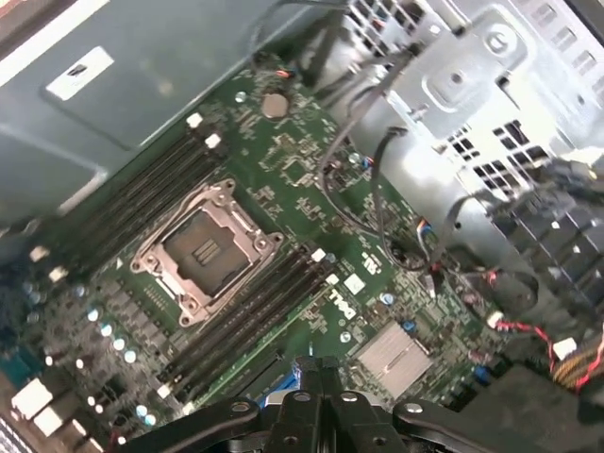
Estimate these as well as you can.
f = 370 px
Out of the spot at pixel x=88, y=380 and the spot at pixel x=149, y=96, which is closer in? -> the spot at pixel x=149, y=96
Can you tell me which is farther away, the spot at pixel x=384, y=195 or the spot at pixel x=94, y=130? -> the spot at pixel x=384, y=195
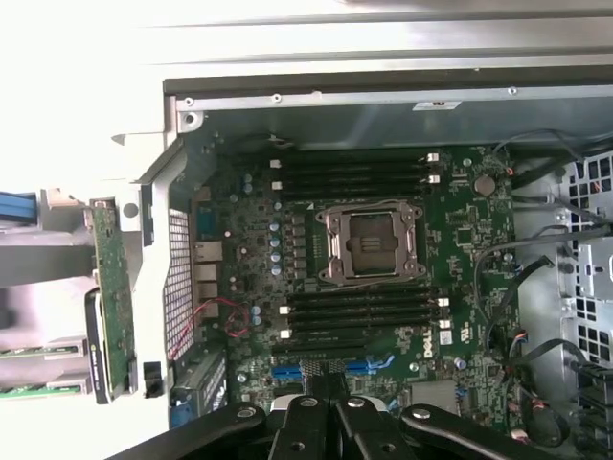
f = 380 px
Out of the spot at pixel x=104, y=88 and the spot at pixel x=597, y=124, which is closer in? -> the spot at pixel x=104, y=88
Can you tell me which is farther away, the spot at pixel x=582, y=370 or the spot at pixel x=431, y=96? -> the spot at pixel x=582, y=370
